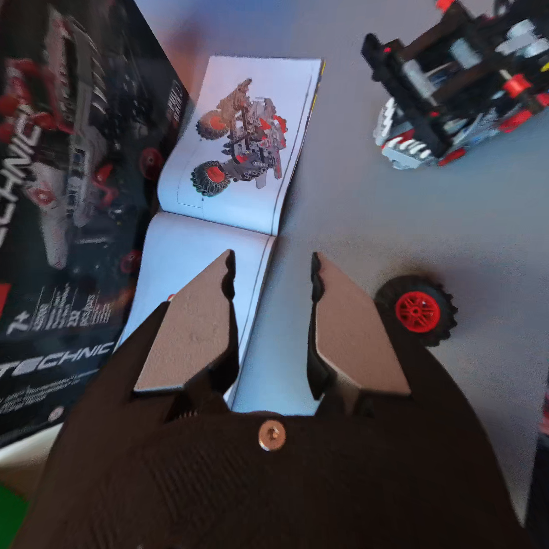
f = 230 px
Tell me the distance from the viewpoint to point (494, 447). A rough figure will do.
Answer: About 18 cm.
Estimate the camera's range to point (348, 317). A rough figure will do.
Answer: Point (348, 317) sits about 9 cm away.
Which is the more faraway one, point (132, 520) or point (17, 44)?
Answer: Point (17, 44) is the more distant one.
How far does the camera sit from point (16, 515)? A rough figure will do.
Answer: I'd say 21 cm.
